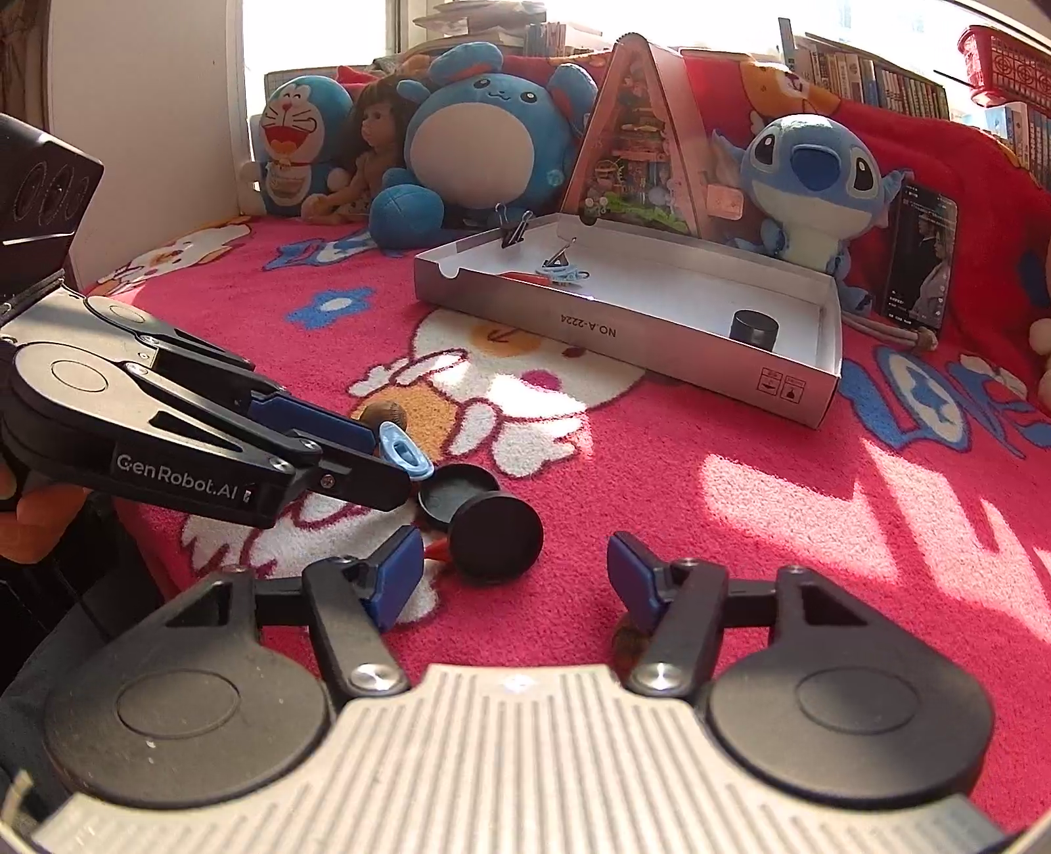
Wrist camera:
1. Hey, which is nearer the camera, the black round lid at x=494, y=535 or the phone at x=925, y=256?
the black round lid
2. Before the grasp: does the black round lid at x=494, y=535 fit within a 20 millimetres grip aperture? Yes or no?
no
